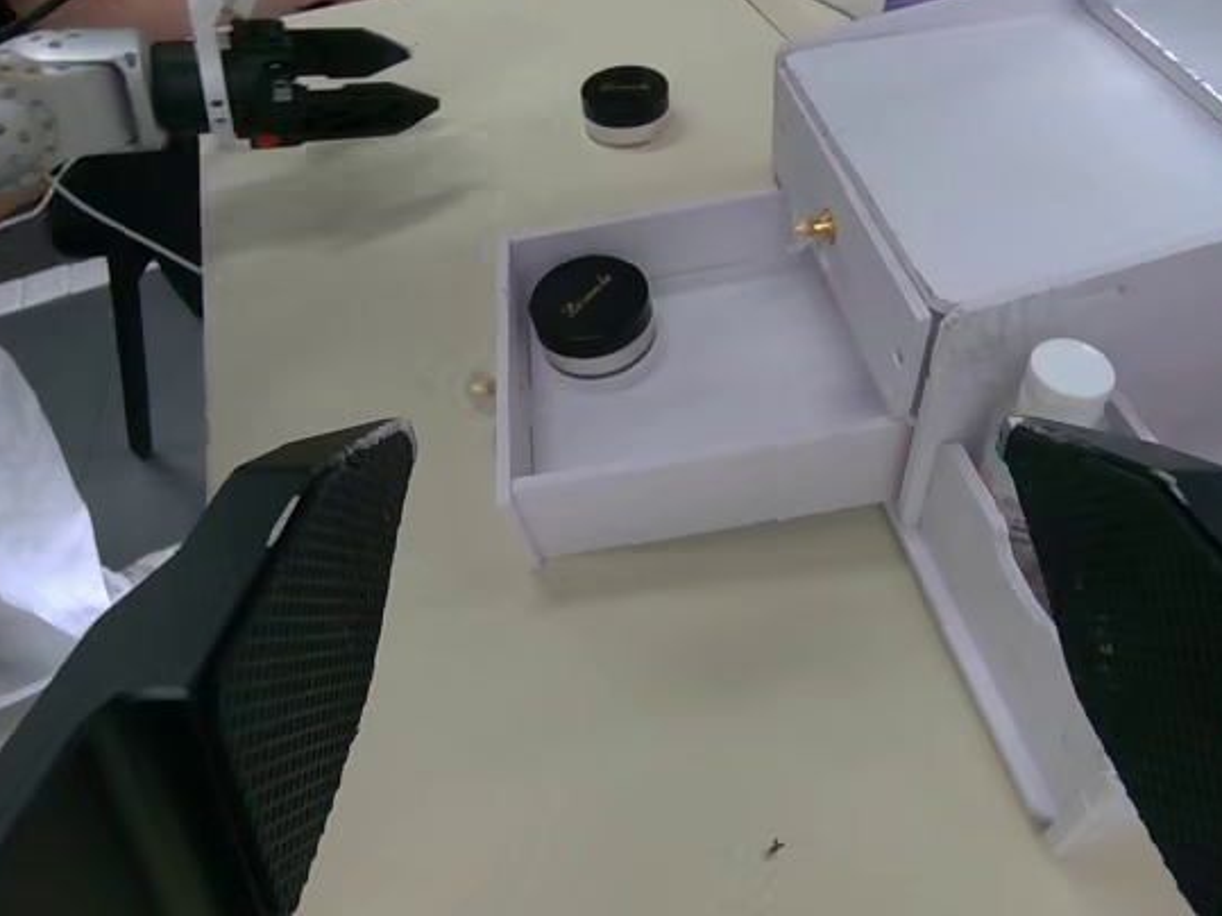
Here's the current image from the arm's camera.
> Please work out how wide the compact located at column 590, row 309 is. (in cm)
Best guess: 4.8 cm.
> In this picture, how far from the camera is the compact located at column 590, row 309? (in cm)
About 38.0 cm from the camera.
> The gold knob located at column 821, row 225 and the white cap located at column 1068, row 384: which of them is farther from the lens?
The gold knob, by depth.
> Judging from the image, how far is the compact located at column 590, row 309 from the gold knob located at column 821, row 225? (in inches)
Approximately 4.2 in.
